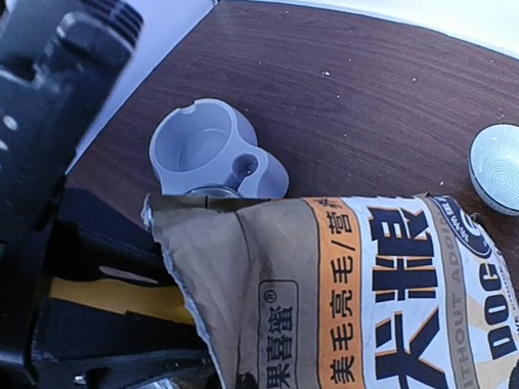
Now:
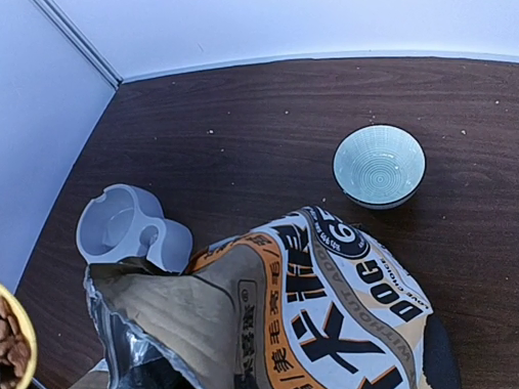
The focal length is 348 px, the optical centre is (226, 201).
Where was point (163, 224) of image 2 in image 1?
[265, 156]
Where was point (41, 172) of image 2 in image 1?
hidden
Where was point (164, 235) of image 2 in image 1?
[264, 169]
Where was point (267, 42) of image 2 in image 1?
[402, 2]
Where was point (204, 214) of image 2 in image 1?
[307, 158]
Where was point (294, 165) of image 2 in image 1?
[415, 136]
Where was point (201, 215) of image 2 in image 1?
[303, 158]
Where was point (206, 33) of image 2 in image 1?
out of view
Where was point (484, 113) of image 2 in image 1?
out of view
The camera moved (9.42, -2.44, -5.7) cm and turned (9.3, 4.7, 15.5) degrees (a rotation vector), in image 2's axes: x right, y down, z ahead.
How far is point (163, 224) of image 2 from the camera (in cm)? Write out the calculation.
In image 1: (265, 156)
Lens distortion: small
With the camera's turn undone = (265, 156) rotated by (-9.3, -4.7, -15.5) degrees = (231, 207)
Disparity in x = 231 − 163 = 68 px
Pixels from centre = 231 − 226 = 5 px
Depth = (focal length × move right − pixels from centre × move ahead) / disparity = (348 × 9.42 − 5 × (-5.7)) / 68 = (3278.16 − (-28.5)) / 68 = 3306.66 / 68 = 48.6 cm
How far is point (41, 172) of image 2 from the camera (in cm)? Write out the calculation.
In image 1: hidden, so can't triangulate
Depth by eye ≈ 75.0 cm
